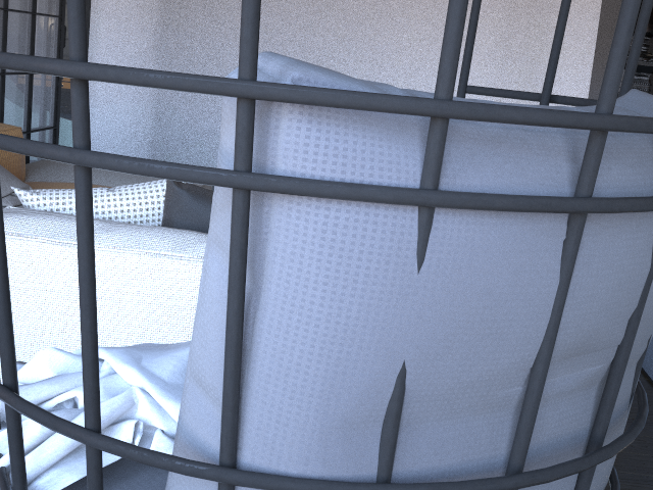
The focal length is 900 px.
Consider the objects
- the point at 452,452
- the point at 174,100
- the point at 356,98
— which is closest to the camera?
the point at 356,98

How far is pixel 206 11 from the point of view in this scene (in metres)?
7.03

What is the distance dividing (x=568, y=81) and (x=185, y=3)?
10.0ft

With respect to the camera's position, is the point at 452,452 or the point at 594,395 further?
the point at 594,395

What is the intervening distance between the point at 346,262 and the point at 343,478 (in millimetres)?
159

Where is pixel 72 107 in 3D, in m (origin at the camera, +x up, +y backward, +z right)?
(0.09, -0.60, -0.17)

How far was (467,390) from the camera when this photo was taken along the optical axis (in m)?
0.65

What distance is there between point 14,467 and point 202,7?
663cm

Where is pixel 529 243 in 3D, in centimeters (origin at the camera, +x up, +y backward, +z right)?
(0, -61, 14)

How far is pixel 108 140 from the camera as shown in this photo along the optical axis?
7.30 meters

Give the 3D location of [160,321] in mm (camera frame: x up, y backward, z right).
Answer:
(-170, -2046, -372)

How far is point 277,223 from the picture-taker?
0.59 metres

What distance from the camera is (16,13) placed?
542 centimetres

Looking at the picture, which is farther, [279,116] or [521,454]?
[521,454]

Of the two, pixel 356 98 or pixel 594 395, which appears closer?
pixel 356 98

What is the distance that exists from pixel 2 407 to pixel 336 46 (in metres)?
6.38

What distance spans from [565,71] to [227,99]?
264 inches

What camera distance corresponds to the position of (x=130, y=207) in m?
2.38

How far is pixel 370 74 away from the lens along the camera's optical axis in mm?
7025

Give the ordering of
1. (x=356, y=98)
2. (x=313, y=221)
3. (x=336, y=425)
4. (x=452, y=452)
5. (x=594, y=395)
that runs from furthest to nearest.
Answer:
(x=594, y=395) → (x=452, y=452) → (x=336, y=425) → (x=313, y=221) → (x=356, y=98)

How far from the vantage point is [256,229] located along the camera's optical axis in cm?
60

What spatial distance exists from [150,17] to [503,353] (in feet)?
22.5

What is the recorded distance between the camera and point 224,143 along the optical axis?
0.61 metres
